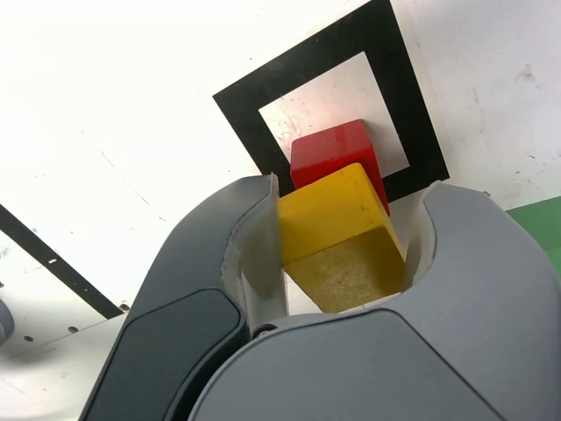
<question>Does the spot at (345,94) fall at a range of less than 0.1 metres from the camera?</question>
<answer>no</answer>
<question>Does the spot at (116,89) fall at a range of less than 0.37 metres from the camera?</question>
<answer>yes</answer>
<question>Does the spot at (447,116) fall at a range of less than 0.12 metres from the camera?</question>
<answer>no</answer>
<question>Does the spot at (56,95) fall at a range of less than 0.083 metres from the camera?</question>
<answer>no</answer>
<question>Does the spot at (484,283) fall at a range of less than 0.1 metres from the camera?</question>
<answer>yes</answer>
<question>Does the spot at (47,101) fall at a range of less than 0.46 metres from the camera?</question>
<answer>yes</answer>
<question>Where along the depth axis is the spot at (516,268), counting from the camera (meters)?</question>
<answer>0.067 metres.</answer>
